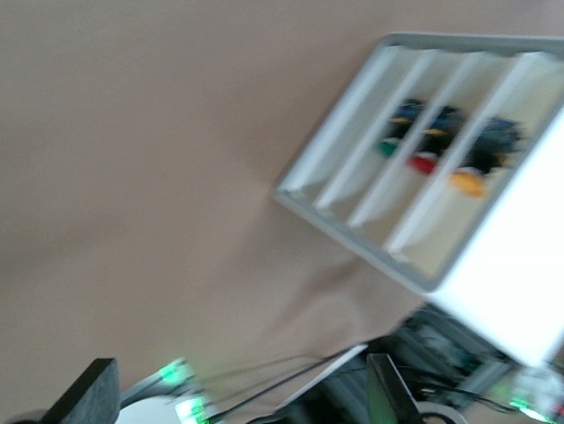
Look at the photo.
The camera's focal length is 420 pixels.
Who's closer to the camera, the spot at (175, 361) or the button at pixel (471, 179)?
The button at pixel (471, 179)
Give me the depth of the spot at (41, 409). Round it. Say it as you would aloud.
Fifty-five centimetres
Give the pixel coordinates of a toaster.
Toaster not visible
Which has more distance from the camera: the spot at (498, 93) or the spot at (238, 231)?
The spot at (238, 231)
